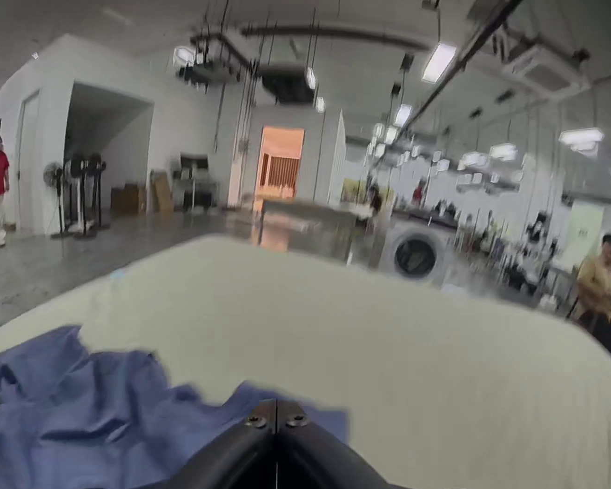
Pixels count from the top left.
what is distance of the spot at (221, 181) to the camera
Report lengths in meters.
6.42 m
How far away does the spot at (339, 126) sit from the point where this was shot, in meters?
6.67 m
Please report how much more distance separates the camera from the spot at (201, 113) than from the spot at (191, 262). Report lengths in meters.
5.09 m
Check if the spot at (191, 319) is closer to camera than the spot at (329, 420).
no
Tell me how far into the scene the spot at (246, 116) sits, measured from the camera. Report lengths in meters.
6.40 m
How far would I have to move to get from the spot at (201, 113) to the spot at (329, 420) in a straight line, in meters?
7.09 m
How far is it from the spot at (191, 319) over to the spot at (339, 126), in meters?
7.13 m
